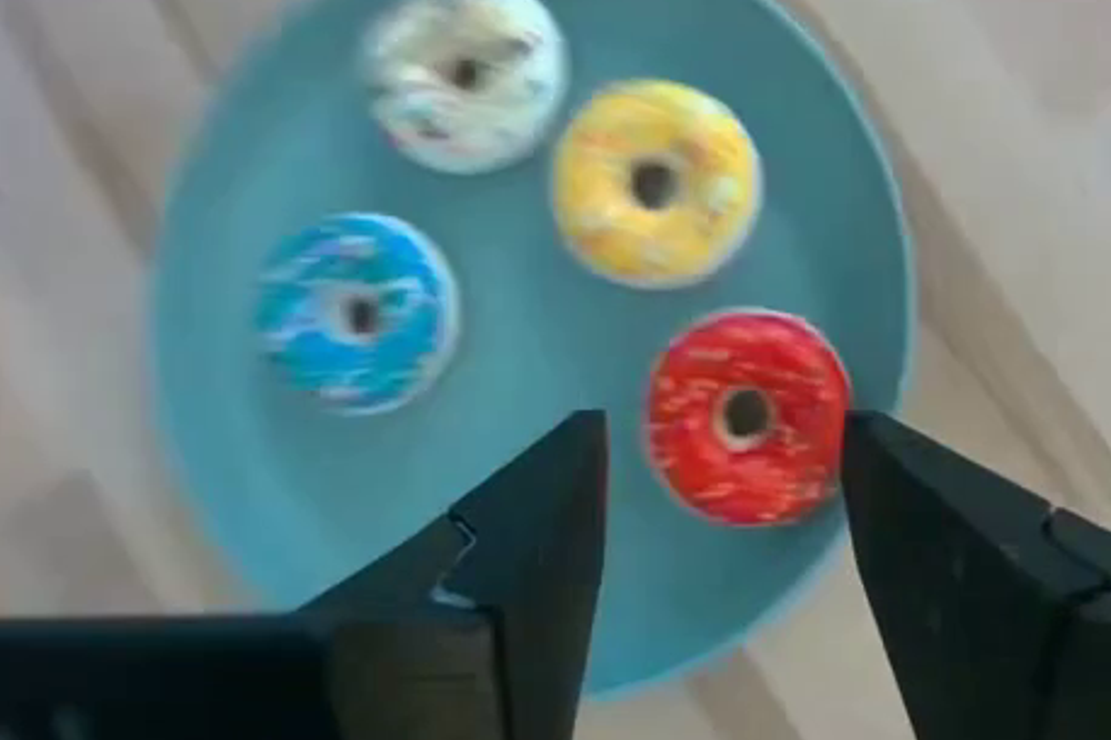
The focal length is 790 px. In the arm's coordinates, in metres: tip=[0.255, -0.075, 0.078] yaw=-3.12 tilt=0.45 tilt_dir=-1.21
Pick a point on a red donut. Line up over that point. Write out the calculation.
Red donut: at (745, 418)
Where the gripper would land: (760, 417)
Error right in the image: about -0.003 m
Error up in the image: about 0.000 m
Image right, in the arm's axes = (cos(yaw), sin(yaw)) = (cos(-3.12), sin(-3.12)) = (-1.000, -0.022)
Image up, in the arm's axes = (-sin(yaw), cos(yaw)) = (0.022, -1.000)
Move = error right * image right + error up * image up = -0.003 * (-1.000, -0.022) + 0.000 * (0.022, -1.000) = (0.003, 0.000) m
New position = tip + move = (0.255, -0.075) + (0.003, 0.000) = (0.258, -0.075) m
Length of the move = sqrt(0.003^2 + 0.000^2) = 0.003 m
Lined up before the move (within 0.02 m)? 0.003 < 0.02, so yes
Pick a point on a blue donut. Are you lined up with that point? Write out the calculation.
Blue donut: at (355, 314)
Where the gripper would land: (760, 417)
Error right in the image: about -0.098 m
Error up in the image: about 0.024 m
Image right, in the arm's axes = (cos(yaw), sin(yaw)) = (cos(-3.12), sin(-3.12)) = (-1.000, -0.022)
Image up, in the arm's axes = (-sin(yaw), cos(yaw)) = (0.022, -1.000)
Move = error right * image right + error up * image up = -0.098 * (-1.000, -0.022) + 0.024 * (0.022, -1.000) = (0.099, -0.022) m
New position = tip + move = (0.255, -0.075) + (0.099, -0.022) = (0.354, -0.097) m
Length of the move = sqrt(0.099^2 + (-0.022)^2) = 0.101 m
Lined up (within 0.02 m)? 0.101 >= 0.02, so no
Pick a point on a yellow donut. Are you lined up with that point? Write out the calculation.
Yellow donut: at (651, 180)
Where the gripper would land: (760, 417)
Error right in the image: about -0.025 m
Error up in the image: about 0.056 m
Image right, in the arm's axes = (cos(yaw), sin(yaw)) = (cos(-3.12), sin(-3.12)) = (-1.000, -0.022)
Image up, in the arm's axes = (-sin(yaw), cos(yaw)) = (0.022, -1.000)
Move = error right * image right + error up * image up = -0.025 * (-1.000, -0.022) + 0.056 * (0.022, -1.000) = (0.026, -0.055) m
New position = tip + move = (0.255, -0.075) + (0.026, -0.055) = (0.281, -0.130) m
Length of the move = sqrt(0.026^2 + (-0.055)^2) = 0.061 m
Lined up (within 0.02 m)? 0.061 >= 0.02, so no
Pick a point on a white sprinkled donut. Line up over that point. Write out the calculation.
White sprinkled donut: at (462, 69)
Where the gripper would land: (760, 417)
Error right in the image: about -0.070 m
Error up in the image: about 0.083 m
Image right, in the arm's axes = (cos(yaw), sin(yaw)) = (cos(-3.12), sin(-3.12)) = (-1.000, -0.022)
Image up, in the arm's axes = (-sin(yaw), cos(yaw)) = (0.022, -1.000)
Move = error right * image right + error up * image up = -0.070 * (-1.000, -0.022) + 0.083 * (0.022, -1.000) = (0.072, -0.081) m
New position = tip + move = (0.255, -0.075) + (0.072, -0.081) = (0.327, -0.156) m
Length of the move = sqrt(0.072^2 + (-0.081)^2) = 0.108 m
Lined up before the move (within 0.02 m)? 0.108 >= 0.02, so no
